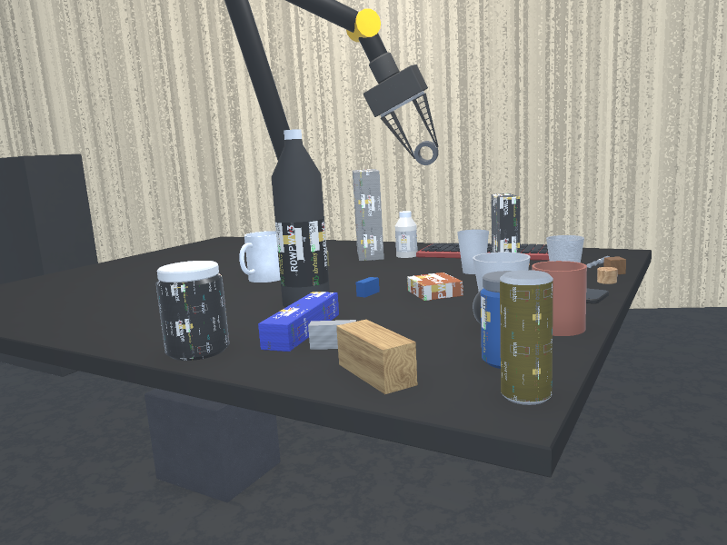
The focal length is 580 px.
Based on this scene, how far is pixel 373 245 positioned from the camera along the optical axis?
1.444 m

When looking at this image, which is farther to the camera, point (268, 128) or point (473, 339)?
point (268, 128)

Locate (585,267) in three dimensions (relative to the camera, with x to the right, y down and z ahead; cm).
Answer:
(30.8, -0.7, 80.6)

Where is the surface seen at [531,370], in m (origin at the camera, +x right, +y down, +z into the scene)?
(0.171, 0.100, 0.593)

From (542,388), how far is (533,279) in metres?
0.116

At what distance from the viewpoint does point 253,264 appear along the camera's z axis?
1267 mm

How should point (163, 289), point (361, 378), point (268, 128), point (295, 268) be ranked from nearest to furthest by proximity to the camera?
point (361, 378)
point (163, 289)
point (295, 268)
point (268, 128)

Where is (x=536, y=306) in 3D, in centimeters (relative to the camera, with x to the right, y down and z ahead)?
(17.2, 3.4, 57.9)

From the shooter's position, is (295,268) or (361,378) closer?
(361,378)

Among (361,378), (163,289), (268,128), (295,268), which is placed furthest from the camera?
(268,128)

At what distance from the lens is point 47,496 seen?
2.190 meters

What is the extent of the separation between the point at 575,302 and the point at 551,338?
9.02 inches

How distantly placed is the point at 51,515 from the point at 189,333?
1.737 m

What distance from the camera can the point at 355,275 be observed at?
4.212ft

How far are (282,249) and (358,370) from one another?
15.05 inches

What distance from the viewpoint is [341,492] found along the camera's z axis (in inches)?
82.73

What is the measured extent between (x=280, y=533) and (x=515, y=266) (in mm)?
1414

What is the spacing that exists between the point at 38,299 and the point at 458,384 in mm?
984

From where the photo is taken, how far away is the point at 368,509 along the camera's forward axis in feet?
6.549

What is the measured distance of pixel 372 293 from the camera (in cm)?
110.5

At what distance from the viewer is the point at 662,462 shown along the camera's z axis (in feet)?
7.122

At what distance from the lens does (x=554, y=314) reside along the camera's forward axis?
0.807m
